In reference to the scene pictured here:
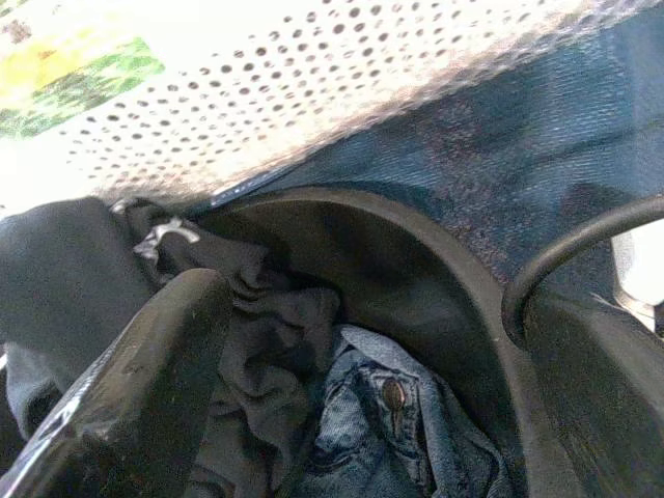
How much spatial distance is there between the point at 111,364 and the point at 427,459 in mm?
246

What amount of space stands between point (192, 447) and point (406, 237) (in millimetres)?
135

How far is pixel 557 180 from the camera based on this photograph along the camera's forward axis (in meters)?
0.267

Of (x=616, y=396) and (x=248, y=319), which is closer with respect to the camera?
(x=616, y=396)

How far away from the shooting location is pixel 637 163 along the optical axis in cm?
25.8

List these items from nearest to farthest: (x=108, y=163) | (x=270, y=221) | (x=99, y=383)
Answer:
1. (x=99, y=383)
2. (x=108, y=163)
3. (x=270, y=221)

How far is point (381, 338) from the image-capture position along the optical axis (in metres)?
0.299

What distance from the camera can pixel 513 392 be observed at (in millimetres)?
115

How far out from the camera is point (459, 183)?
26.8cm

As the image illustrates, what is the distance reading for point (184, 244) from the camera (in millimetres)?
221

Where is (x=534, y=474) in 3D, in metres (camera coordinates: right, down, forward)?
(0.051, 0.057, 0.107)

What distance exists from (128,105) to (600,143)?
0.260 metres

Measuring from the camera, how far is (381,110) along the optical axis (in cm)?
20.8

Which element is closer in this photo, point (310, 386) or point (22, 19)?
point (22, 19)

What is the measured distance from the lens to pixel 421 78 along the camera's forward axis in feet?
0.633

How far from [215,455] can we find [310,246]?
0.423 feet

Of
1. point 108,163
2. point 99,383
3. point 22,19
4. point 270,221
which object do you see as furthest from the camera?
point 270,221

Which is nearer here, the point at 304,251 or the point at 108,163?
the point at 108,163

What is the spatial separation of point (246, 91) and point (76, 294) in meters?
0.121

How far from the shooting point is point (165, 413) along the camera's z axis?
65 millimetres

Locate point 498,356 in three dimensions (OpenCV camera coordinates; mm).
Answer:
(52, 34, 134)

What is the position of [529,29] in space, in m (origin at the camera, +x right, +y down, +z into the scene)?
(0.084, -0.095, 0.181)
